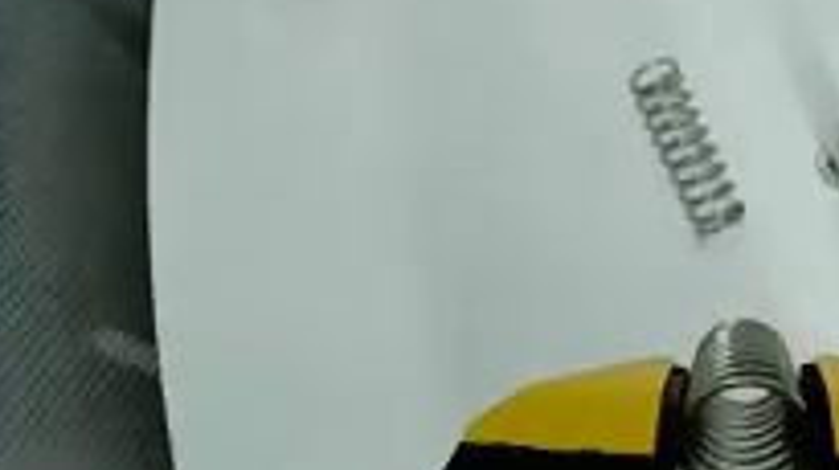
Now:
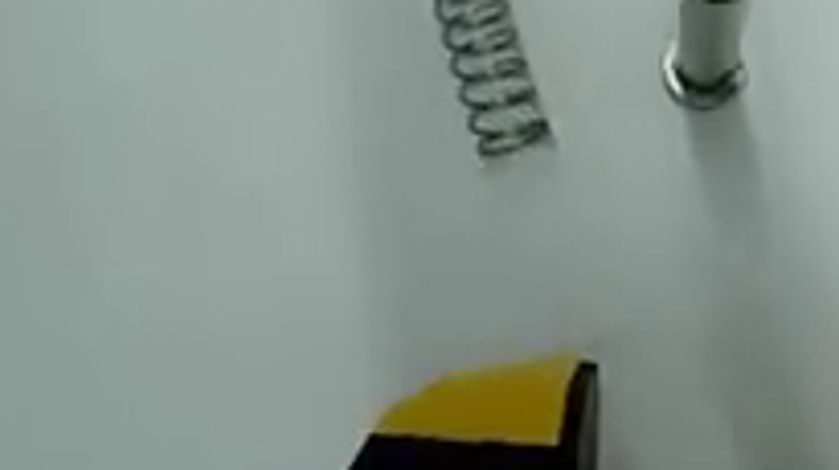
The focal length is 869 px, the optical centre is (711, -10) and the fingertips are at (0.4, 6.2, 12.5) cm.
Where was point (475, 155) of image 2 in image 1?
[691, 235]
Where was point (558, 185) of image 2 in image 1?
[752, 252]
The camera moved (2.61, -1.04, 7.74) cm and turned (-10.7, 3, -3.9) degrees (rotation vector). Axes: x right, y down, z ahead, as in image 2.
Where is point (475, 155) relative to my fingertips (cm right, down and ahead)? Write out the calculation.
In image 1: (691, 235)
Lens distortion: small
Without the rotation = (691, 235) rotated by (10.7, -3, 3.9) degrees = (636, 64)
Disparity in x = 636 - 475 = 161 px
Pixels from centre = 636 - 711 = -75 px
Depth = (focal length * move right - pixels from centre * move ahead) / disparity = (869 * 2.61 - (-75) * 7.74) / 161 = (2268.09 - (-580.5)) / 161 = 2848.59 / 161 = 17.7 cm
Right of the camera ~ -5.0 cm
Down from the camera ~ 3.5 cm
Offset = (right, down, depth) - fingertips = (-5.0, 3.5, 17.7) - (0.4, 6.2, 12.5) = (-5.4, -2.7, 5.2) cm
If I closed now, would that point be between the fingertips? no
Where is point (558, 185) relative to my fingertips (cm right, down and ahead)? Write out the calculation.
In image 1: (752, 252)
Lens distortion: small
Without the rotation = (752, 252) rotated by (10.7, -3, 3.9) degrees = (694, 83)
Disparity in x = 694 - 558 = 136 px
Pixels from centre = 694 - 711 = -17 px
Depth = (focal length * move right - pixels from centre * move ahead) / disparity = (869 * 2.61 - (-17) * 7.74) / 136 = (2268.09 - (-131.58)) / 136 = 2399.67 / 136 = 17.6 cm
Right of the camera ~ -3.2 cm
Down from the camera ~ 4.1 cm
Offset = (right, down, depth) - fingertips = (-3.2, 4.1, 17.6) - (0.4, 6.2, 12.5) = (-3.6, -2.1, 5.1) cm
If I closed now, would that point be between the fingertips? no
